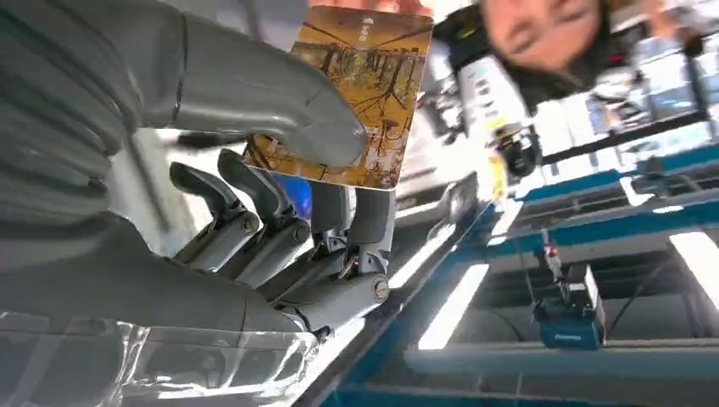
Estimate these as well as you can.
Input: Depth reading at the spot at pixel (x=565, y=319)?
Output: Close to 158 cm.
